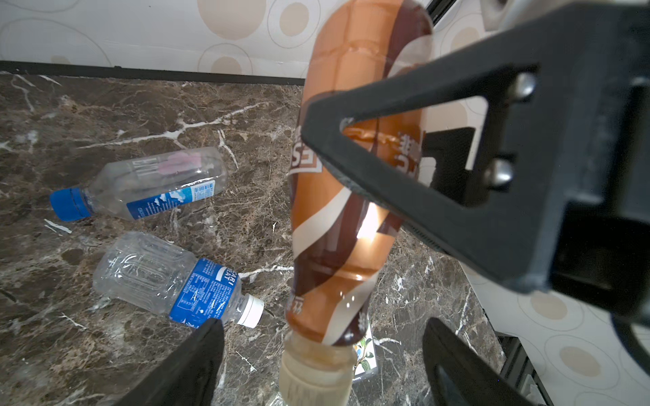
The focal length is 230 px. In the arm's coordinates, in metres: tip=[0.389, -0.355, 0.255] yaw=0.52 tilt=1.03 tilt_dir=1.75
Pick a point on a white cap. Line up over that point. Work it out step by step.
White cap: pixel (251, 315)
Where the gripper would land: (320, 334)
Offset right in the picture ≈ 0.018 m (as if seen from straight overhead; perspective puts the point's pixel left of the landing spot)
Offset up in the picture ≈ 0.016 m
Picture right, in the arm's axes = (cos(yaw), sin(yaw)) = (cos(0.52), sin(0.52)) = (0.868, 0.497)
Picture up, in the arm's axes = (-sin(yaw), cos(yaw)) = (-0.497, 0.868)
Move = offset right · picture right + offset up · picture up = 0.018 · (0.868, 0.497) + 0.016 · (-0.497, 0.868) = (0.008, 0.023) m
Goal = tip + move = (0.389, -0.355) + (0.008, 0.023) = (0.397, -0.332) m
Distance to move = √(0.008² + 0.023²) = 0.024 m
Already lined up (within 0.02 m)? 0.024 ≥ 0.02, so no
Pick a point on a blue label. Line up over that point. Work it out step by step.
Blue label: pixel (204, 298)
Where the gripper would land: (320, 334)
Offset right in the picture ≈ -0.036 m
Offset up in the picture ≈ 0.028 m
Picture right, in the arm's axes = (cos(yaw), sin(yaw)) = (cos(0.52), sin(0.52)) = (0.868, 0.497)
Picture up, in the arm's axes = (-sin(yaw), cos(yaw)) = (-0.497, 0.868)
Move = offset right · picture right + offset up · picture up = -0.036 · (0.868, 0.497) + 0.028 · (-0.497, 0.868) = (-0.045, 0.006) m
Goal = tip + move = (0.389, -0.355) + (-0.045, 0.006) = (0.344, -0.349) m
Distance to move = √((-0.045)² + 0.006²) = 0.045 m
Already lined up (within 0.02 m)? 0.045 ≥ 0.02, so no
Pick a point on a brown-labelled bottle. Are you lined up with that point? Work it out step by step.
Brown-labelled bottle: pixel (375, 40)
Where the gripper would land: (320, 334)
Offset right in the picture ≈ -0.008 m (as if seen from straight overhead; perspective puts the point's pixel right of the landing spot)
Offset up in the picture ≈ 0.095 m
Picture right, in the arm's axes = (cos(yaw), sin(yaw)) = (cos(0.52), sin(0.52)) = (0.868, 0.497)
Picture up, in the arm's axes = (-sin(yaw), cos(yaw)) = (-0.497, 0.868)
Move = offset right · picture right + offset up · picture up = -0.008 · (0.868, 0.497) + 0.095 · (-0.497, 0.868) = (-0.054, 0.078) m
Goal = tip + move = (0.389, -0.355) + (-0.054, 0.078) = (0.335, -0.277) m
Distance to move = √((-0.054)² + 0.078²) = 0.095 m
Lined up (within 0.02 m)? 0.095 ≥ 0.02, so no
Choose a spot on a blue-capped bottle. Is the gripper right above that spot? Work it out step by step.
Blue-capped bottle: pixel (136, 188)
Where the gripper would land: (320, 334)
Offset right in the picture ≈ -0.122 m
Offset up in the picture ≈ 0.130 m
Picture right, in the arm's axes = (cos(yaw), sin(yaw)) = (cos(0.52), sin(0.52)) = (0.868, 0.497)
Picture up, in the arm's axes = (-sin(yaw), cos(yaw)) = (-0.497, 0.868)
Move = offset right · picture right + offset up · picture up = -0.122 · (0.868, 0.497) + 0.130 · (-0.497, 0.868) = (-0.171, 0.052) m
Goal = tip + move = (0.389, -0.355) + (-0.171, 0.052) = (0.218, -0.303) m
Distance to move = √((-0.171)² + 0.052²) = 0.179 m
Lined up (within 0.02 m)? 0.179 ≥ 0.02, so no
